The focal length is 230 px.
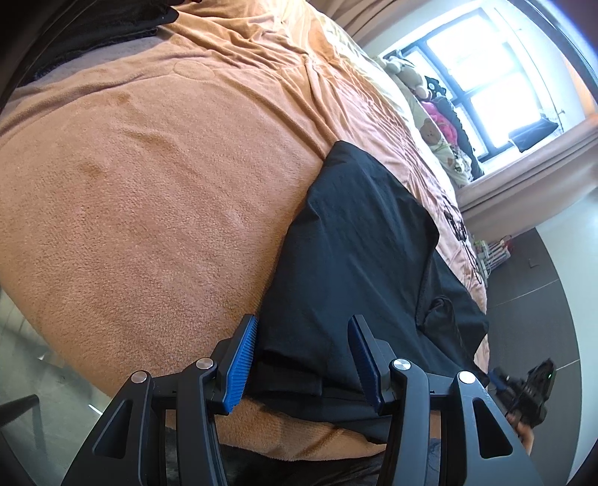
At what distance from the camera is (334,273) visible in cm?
15.7

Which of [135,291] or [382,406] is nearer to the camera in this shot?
[382,406]

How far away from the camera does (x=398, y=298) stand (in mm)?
218

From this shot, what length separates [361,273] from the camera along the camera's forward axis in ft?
0.60

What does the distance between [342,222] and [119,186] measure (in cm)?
16.5

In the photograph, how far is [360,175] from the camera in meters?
0.23

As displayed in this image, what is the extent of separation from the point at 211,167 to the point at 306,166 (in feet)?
0.35

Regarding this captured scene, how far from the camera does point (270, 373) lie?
0.10 meters

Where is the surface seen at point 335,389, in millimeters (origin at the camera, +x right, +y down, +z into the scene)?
(20, 75, 117)

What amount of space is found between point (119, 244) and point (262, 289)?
8.5 cm

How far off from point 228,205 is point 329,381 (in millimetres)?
121

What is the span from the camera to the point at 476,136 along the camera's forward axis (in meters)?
1.72

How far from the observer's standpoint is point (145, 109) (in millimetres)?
115

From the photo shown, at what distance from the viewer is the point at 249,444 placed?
93mm

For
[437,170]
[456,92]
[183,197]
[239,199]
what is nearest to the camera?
[183,197]

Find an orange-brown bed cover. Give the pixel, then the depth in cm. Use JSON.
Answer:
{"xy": [157, 194], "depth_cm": 10.8}

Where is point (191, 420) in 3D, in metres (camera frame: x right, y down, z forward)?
(-0.030, 0.045, 0.048)

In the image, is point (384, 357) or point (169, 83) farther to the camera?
point (169, 83)
